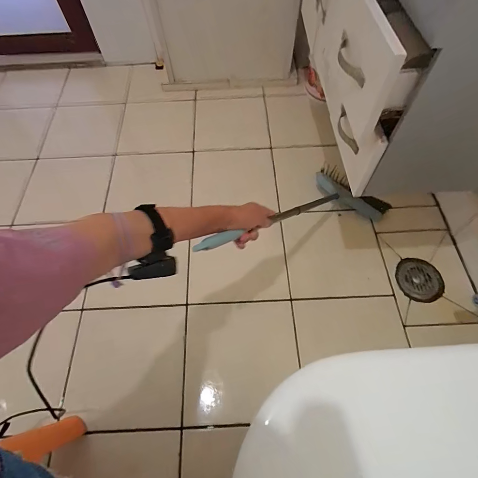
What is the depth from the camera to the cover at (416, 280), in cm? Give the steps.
Edges: (395, 280), (443, 280)
Physical span across the line of sight ≈ 14.5 cm
Span in the image = 443 − 395 = 48 px
Focal length ≈ 300 px
Depth = focal length × physical span / span in the image = 300 × 14.5 / 48 = 90.6 cm
